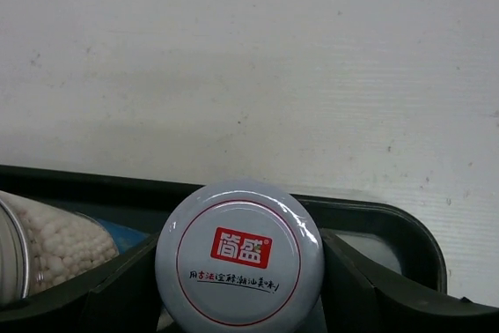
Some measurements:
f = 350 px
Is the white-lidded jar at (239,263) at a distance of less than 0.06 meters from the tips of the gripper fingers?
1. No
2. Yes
2. Yes
